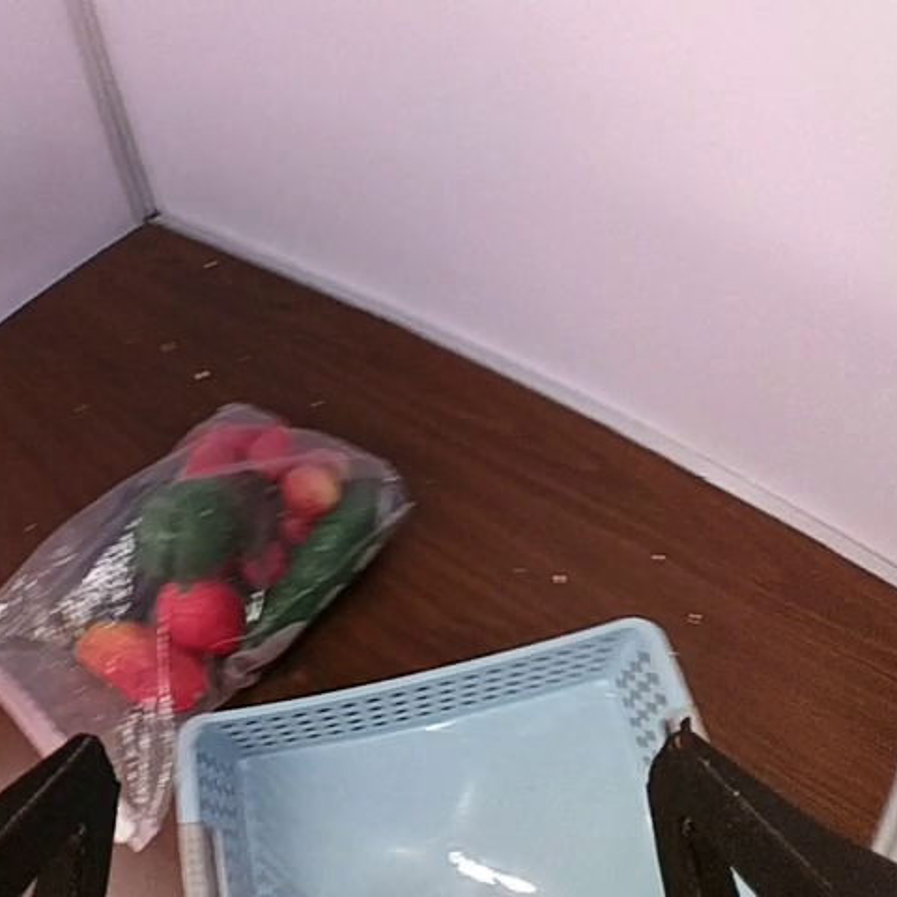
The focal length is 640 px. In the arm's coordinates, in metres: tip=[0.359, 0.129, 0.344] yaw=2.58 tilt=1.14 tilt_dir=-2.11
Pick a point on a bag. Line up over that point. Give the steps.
Bag: pixel (161, 598)
Going straight down, the gripper lands at: (415, 875)
Offset right in the image ≈ -0.162 m
Offset up in the image ≈ 0.170 m
Image right, in the arm's axes = (cos(yaw), sin(yaw)) = (cos(2.58), sin(2.58)) = (-0.846, 0.533)
Image up, in the arm's axes = (-sin(yaw), cos(yaw)) = (-0.533, -0.846)
Move = offset right × image right + offset up × image up = -0.162 × (-0.846, 0.533) + 0.170 × (-0.533, -0.846) = (0.046, -0.230) m
Goal = tip + move = (0.359, 0.129) + (0.046, -0.230) = (0.405, -0.101) m
Length of the move = √(0.046² + (-0.230)²) = 0.235 m
Lined up before moving (within 0.02 m)? 0.235 ≥ 0.02, so no
